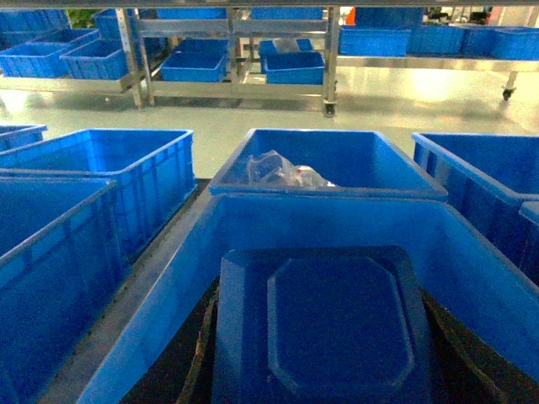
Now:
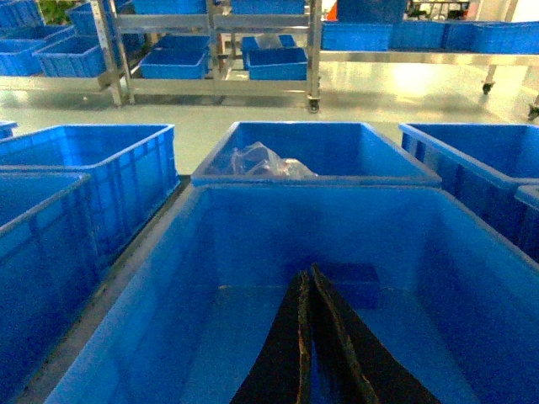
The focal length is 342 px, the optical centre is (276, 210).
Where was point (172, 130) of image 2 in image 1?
[191, 135]
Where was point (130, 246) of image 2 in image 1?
[149, 247]
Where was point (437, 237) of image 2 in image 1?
[441, 250]
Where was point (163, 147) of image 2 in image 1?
[182, 152]
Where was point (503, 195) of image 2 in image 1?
[507, 210]
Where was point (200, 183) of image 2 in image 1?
[218, 192]
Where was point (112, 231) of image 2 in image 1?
[133, 232]
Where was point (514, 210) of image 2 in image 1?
[518, 225]
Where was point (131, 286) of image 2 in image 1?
[156, 289]
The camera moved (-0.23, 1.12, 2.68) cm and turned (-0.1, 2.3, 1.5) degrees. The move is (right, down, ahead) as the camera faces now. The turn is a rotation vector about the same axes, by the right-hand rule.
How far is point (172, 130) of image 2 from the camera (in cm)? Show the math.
Same point in image 1: (191, 135)
Lens distortion: small
Without the rotation = (191, 135) rotated by (0.1, -2.3, -1.5) degrees = (174, 136)
Parallax in y = 136 − 130 = 6 px, too small to triangulate
Depth ≈ 87.6 cm
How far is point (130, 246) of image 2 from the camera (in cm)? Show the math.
Same point in image 1: (149, 247)
Lens distortion: small
Without the rotation = (149, 247) rotated by (0.1, -2.3, -1.5) degrees = (134, 251)
Parallax in y = 251 − 246 = 5 px, too small to triangulate
Depth ≈ 62.6 cm
